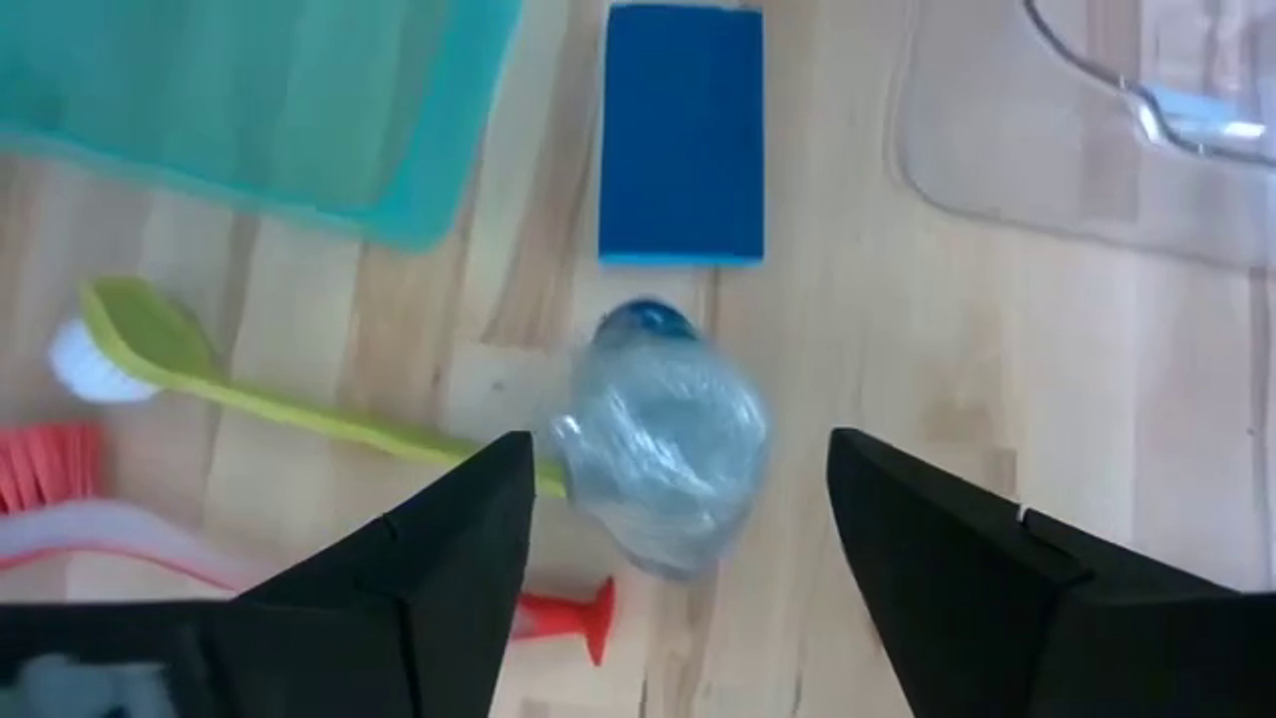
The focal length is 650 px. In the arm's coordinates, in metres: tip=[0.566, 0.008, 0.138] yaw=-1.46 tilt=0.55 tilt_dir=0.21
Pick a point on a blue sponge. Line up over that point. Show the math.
Blue sponge: pixel (680, 202)
Spot straight below the gripper: (684, 470)
Offset right in the image ≈ 0.000 m
Offset up in the image ≈ 0.101 m
Image right, in the arm's axes = (cos(yaw), sin(yaw)) = (cos(-1.46), sin(-1.46)) = (0.111, -0.994)
Image up, in the arm's axes = (-sin(yaw), cos(yaw)) = (0.994, 0.111)
Move = offset right * image right + offset up * image up = 0.000 * (0.111, -0.994) + 0.101 * (0.994, 0.111) = (0.100, 0.011) m
Target = tip + move = (0.566, 0.008) + (0.100, 0.011) = (0.666, 0.019) m
Length of the move = sqrt(0.100^2 + 0.011^2) = 0.101 m
Lined up already (within 0.02 m)? 0.101 >= 0.02, so no
